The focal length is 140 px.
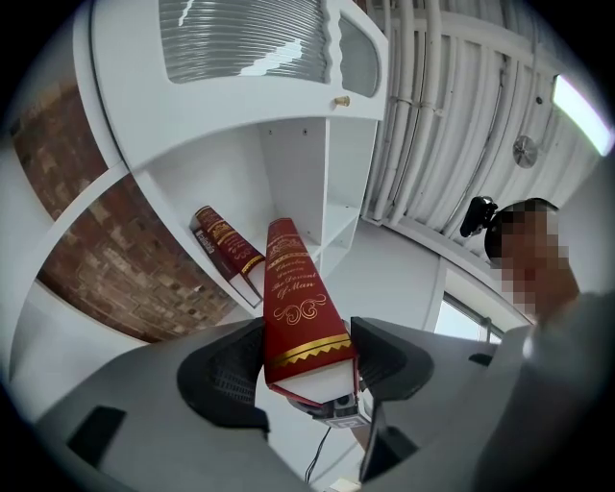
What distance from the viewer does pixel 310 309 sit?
0.088m

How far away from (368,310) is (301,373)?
1.046 metres

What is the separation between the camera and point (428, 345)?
0.042 meters

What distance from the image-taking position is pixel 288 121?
0.282 meters

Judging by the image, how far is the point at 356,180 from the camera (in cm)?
58.7

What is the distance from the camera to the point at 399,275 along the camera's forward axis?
110.7cm

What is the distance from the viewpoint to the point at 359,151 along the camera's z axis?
1.626 ft

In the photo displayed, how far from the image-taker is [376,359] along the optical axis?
2.40 inches

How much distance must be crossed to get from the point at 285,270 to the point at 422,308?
1285 mm

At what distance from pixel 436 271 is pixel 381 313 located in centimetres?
77.2

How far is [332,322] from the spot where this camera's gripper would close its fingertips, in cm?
2.9

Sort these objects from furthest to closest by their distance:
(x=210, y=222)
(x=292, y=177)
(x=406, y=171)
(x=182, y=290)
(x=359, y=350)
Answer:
(x=406, y=171)
(x=182, y=290)
(x=292, y=177)
(x=210, y=222)
(x=359, y=350)

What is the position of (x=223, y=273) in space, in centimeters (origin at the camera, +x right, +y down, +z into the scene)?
(-17.0, 5.3, 26.6)

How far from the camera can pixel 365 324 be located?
7.2cm

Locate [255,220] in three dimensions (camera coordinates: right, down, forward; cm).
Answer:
(-19.8, -10.0, 52.2)

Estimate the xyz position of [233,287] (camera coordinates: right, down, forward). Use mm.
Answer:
(-148, 81, 264)

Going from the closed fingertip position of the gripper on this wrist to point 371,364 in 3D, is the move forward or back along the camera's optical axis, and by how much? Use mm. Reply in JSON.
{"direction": "back", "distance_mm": 45}

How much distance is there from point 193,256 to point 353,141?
627mm

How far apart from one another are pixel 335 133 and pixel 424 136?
690 mm

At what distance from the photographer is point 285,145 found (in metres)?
0.337

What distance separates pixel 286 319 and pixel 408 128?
129.0 centimetres

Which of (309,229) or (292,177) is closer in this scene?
(292,177)

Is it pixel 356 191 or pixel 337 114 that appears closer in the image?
pixel 337 114

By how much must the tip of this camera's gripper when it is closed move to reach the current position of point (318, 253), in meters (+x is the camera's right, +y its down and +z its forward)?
(0.031, -0.031, 0.423)

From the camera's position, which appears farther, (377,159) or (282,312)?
(377,159)

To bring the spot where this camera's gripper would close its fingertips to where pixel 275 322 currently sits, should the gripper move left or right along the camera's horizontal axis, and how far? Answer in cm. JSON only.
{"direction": "left", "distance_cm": 2.9}

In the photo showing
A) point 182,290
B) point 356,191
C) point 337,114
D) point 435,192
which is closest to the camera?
point 337,114
